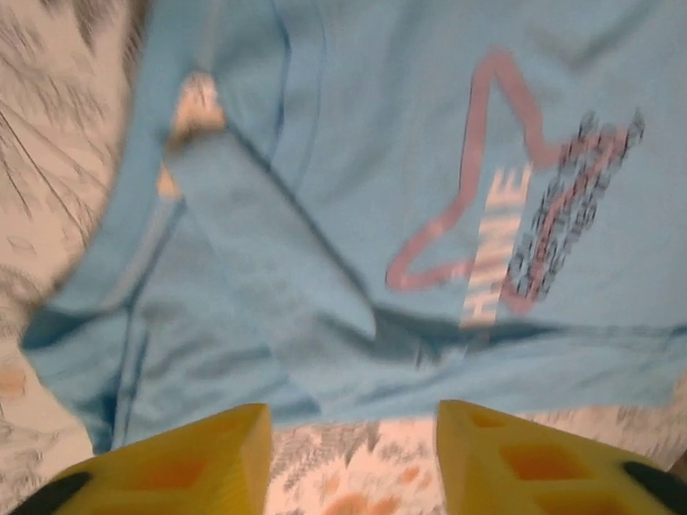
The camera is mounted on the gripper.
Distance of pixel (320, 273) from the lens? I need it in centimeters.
23 centimeters.

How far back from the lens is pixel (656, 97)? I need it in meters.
0.28 meters.

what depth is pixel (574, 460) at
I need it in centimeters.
7 centimeters.

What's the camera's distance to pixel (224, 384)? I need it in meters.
0.23 meters.

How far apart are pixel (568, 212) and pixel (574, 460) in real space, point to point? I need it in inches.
10 inches.

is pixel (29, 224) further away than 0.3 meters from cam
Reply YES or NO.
NO.

